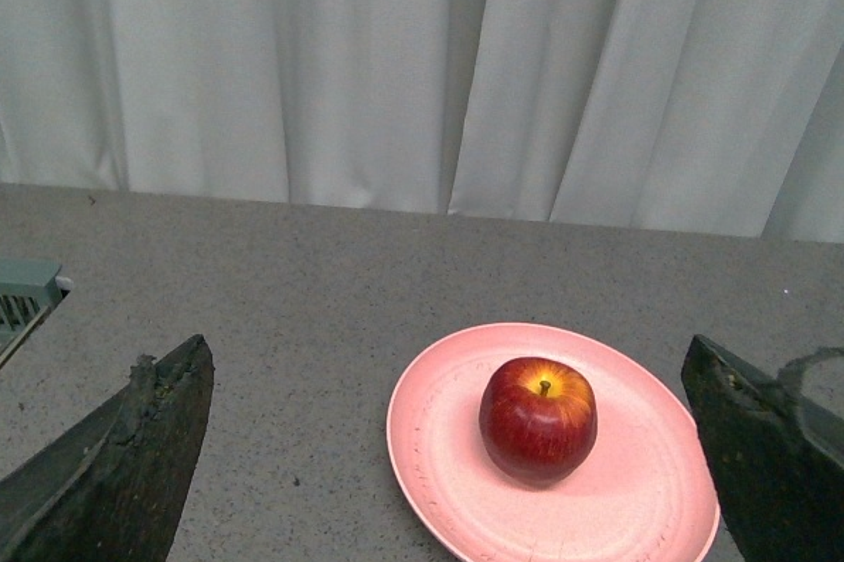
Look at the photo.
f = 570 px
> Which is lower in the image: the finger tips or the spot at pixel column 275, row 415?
The spot at pixel column 275, row 415 is lower in the image.
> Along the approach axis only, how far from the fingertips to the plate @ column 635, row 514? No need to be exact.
It's 15 cm.
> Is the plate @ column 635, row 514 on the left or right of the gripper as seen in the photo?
Confirmed: right.
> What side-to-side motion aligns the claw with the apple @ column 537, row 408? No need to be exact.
8 cm right, approximately.
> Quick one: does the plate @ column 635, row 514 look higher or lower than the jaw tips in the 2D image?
The plate @ column 635, row 514 is lower in the 2D image.
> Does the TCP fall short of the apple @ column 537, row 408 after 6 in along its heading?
yes
